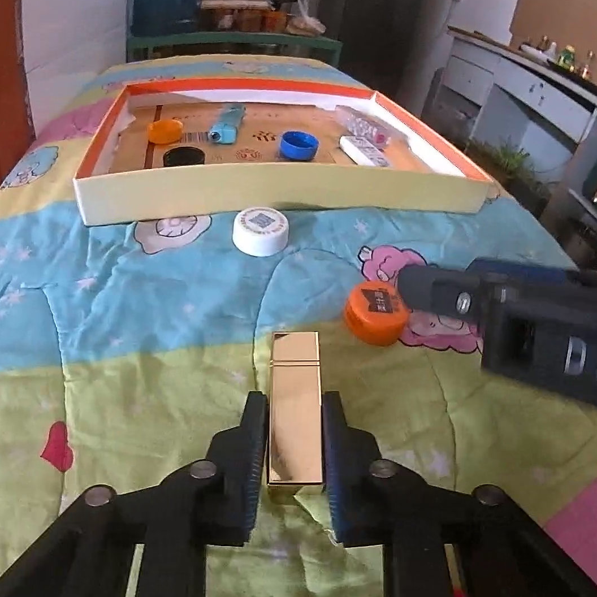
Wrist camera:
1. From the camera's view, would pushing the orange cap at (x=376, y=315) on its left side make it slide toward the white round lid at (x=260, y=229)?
No
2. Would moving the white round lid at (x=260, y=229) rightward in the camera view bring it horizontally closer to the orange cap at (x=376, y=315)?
Yes
